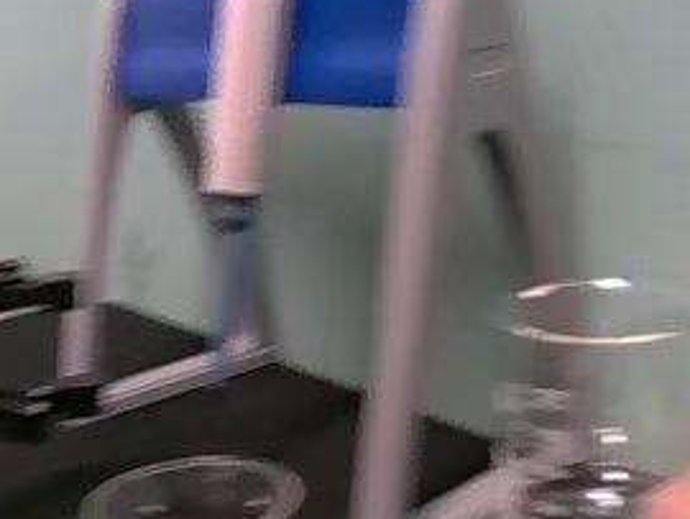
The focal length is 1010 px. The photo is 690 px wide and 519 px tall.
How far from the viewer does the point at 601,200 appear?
1.656 ft

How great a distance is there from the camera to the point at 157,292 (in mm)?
869

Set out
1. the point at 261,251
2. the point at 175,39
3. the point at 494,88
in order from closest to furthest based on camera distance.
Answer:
1. the point at 494,88
2. the point at 175,39
3. the point at 261,251

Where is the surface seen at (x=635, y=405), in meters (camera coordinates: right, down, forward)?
(0.116, 0.059, 0.402)

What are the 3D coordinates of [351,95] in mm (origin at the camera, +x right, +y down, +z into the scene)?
(3, -73, 466)

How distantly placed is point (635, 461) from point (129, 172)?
563mm

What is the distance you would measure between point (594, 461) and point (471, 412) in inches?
7.62

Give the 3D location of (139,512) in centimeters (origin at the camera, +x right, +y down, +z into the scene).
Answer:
(-4.8, 5.9, 23.0)

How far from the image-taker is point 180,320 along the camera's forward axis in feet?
2.78

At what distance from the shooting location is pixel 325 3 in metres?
0.48

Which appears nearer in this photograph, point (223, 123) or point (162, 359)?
point (223, 123)

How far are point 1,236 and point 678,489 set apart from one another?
2.866 ft

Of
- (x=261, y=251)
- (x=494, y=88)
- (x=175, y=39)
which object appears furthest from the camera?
(x=261, y=251)

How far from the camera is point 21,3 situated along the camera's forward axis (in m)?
0.94

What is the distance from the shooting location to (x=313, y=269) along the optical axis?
69.3cm

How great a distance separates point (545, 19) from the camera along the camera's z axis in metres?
0.51

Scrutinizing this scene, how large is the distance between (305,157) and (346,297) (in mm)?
96

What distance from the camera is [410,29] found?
1.448 feet

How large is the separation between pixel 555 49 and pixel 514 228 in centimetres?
9.4

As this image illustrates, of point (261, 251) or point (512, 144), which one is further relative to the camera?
point (261, 251)

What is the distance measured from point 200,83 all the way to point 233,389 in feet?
0.75

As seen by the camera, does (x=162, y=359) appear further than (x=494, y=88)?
Yes

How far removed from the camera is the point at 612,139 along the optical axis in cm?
49.3
